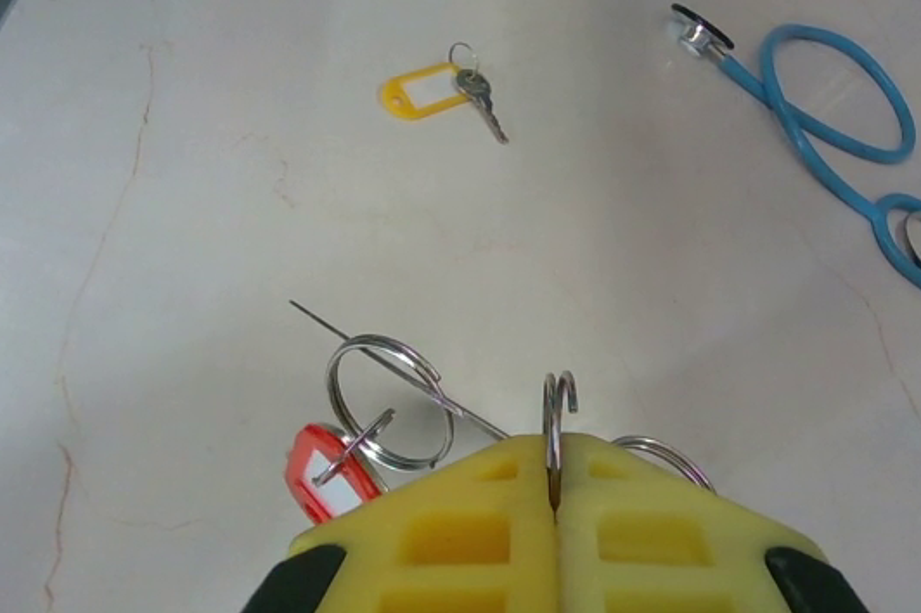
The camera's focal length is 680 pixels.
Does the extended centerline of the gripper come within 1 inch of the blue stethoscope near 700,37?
no

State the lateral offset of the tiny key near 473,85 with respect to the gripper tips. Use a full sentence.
The left-right offset of the tiny key near 473,85 with respect to the end effector is 3.9 centimeters to the left.

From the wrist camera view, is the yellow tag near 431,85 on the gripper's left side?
yes

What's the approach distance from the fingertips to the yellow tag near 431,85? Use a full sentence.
The approach depth from the fingertips to the yellow tag near 431,85 is about 24.4 centimeters.

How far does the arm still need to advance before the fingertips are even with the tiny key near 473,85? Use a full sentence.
The approach-axis offset between the TCP and the tiny key near 473,85 is 25.4 centimeters.

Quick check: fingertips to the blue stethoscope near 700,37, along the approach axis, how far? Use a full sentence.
The forward distance from the fingertips along the tool axis to the blue stethoscope near 700,37 is 35.2 centimeters.

